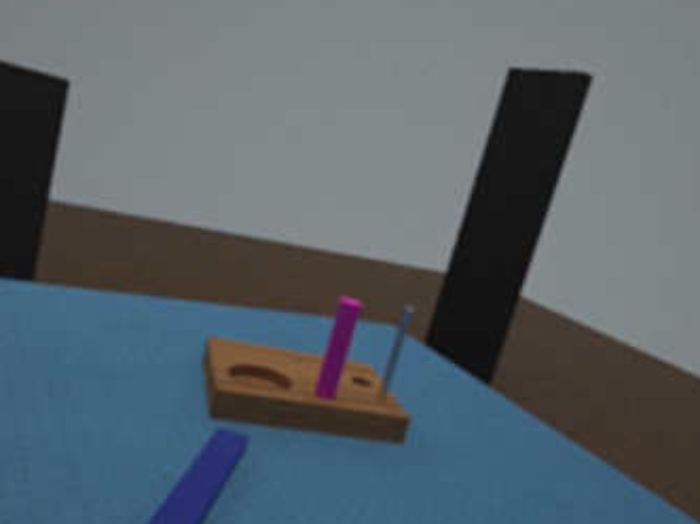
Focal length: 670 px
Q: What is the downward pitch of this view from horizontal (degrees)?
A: 9 degrees.
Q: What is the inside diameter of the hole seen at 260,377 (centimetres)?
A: 4 cm.
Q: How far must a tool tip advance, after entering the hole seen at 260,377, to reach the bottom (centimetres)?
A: 1 cm.
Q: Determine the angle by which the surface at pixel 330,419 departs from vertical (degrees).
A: 1 degree.
